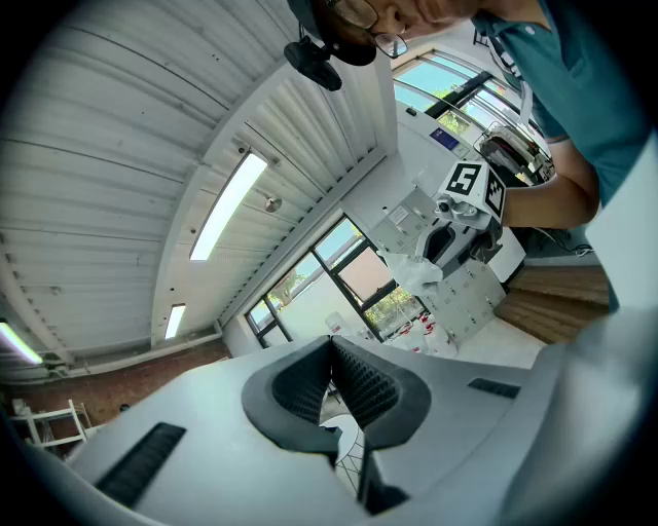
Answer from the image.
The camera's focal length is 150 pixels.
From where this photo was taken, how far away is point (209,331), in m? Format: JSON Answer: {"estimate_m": 4.236}
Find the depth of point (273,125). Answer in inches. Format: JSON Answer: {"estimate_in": 56.0}
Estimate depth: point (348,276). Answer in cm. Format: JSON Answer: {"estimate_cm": 354.1}
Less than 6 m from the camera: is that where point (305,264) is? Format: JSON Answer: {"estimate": true}
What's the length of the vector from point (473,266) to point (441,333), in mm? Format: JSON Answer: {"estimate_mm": 1096}
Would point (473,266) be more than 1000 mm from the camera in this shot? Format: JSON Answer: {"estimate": true}
